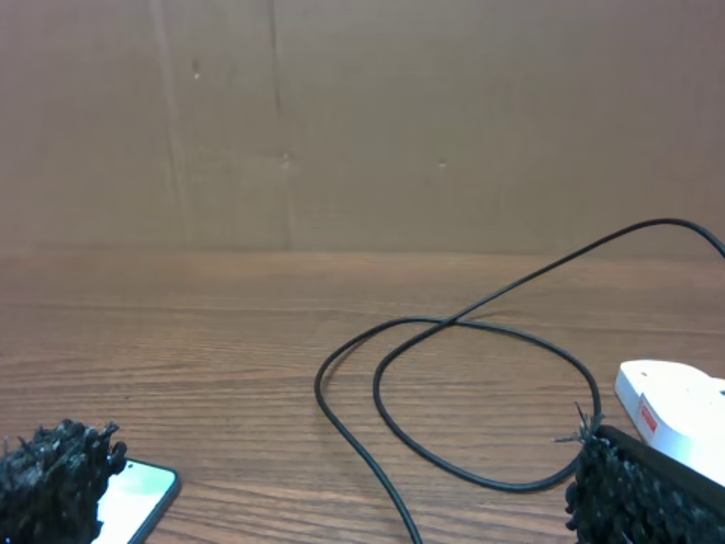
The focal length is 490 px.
the phone up/down from approach axis (gripper frame) - Down 17.9 cm
the phone z distance from camera - 29.8 cm
